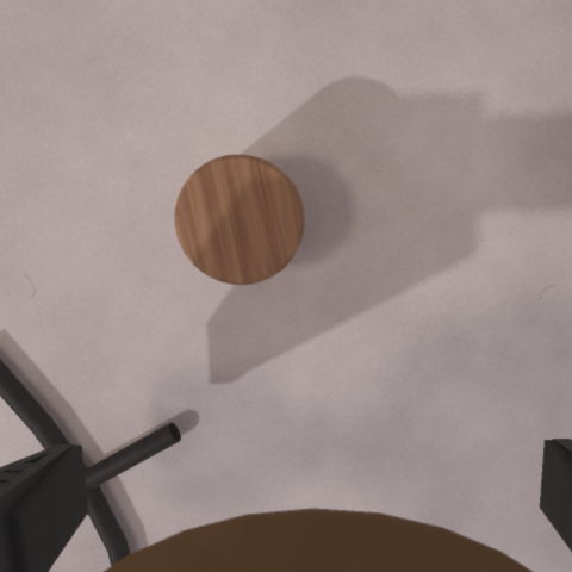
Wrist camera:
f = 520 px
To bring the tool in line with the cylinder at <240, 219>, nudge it left.
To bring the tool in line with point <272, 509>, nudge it left.
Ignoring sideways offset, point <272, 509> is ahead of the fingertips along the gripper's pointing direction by 3.0 cm.
